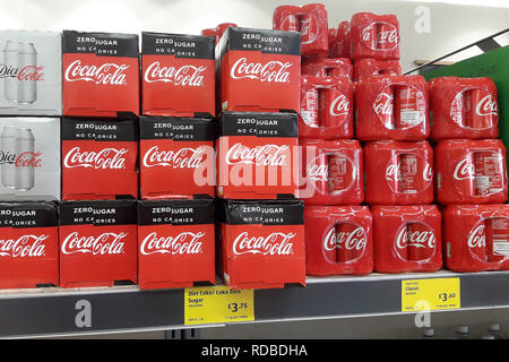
What is the longest dimension of the yellow price label at (217, 306)? (in mm) Tell me briefly. It measures roughly 104 mm.
Any idea how wide the red packaging at (175, 243) is? (in mm) Tell me briefly. Close to 113 mm.
How far off is the red packaging at (175, 243) from whoever took this picture? (in mm) Tell me briefly. 1028 mm from the camera.
How far from the camera would you say the yellow price label at (217, 306) is? (in mm) Tell me briefly. It's about 1042 mm away.
